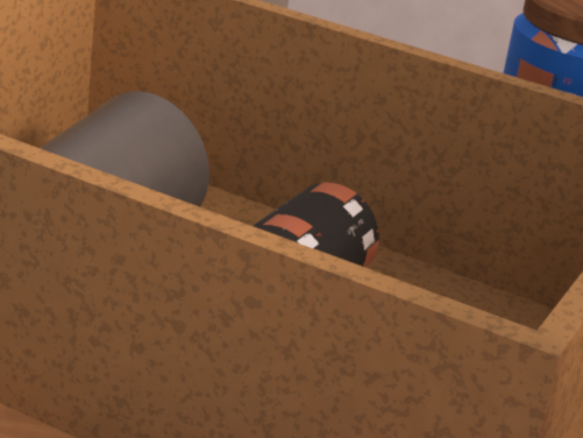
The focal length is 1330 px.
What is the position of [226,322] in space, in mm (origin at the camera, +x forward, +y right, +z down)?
(513, -25, 40)

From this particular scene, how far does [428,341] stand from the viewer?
472mm

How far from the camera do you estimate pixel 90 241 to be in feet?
1.747

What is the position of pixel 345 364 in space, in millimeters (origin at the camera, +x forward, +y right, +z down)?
(493, 20, 54)

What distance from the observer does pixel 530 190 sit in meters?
0.707

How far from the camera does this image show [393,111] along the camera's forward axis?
28.74 inches

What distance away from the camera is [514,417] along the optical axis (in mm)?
466

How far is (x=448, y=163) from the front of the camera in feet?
2.379

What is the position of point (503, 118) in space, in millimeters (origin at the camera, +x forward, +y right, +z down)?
(700, 112, -53)

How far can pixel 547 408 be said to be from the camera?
1.518ft

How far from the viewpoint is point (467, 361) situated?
46.8cm

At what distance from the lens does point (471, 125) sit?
2.331ft
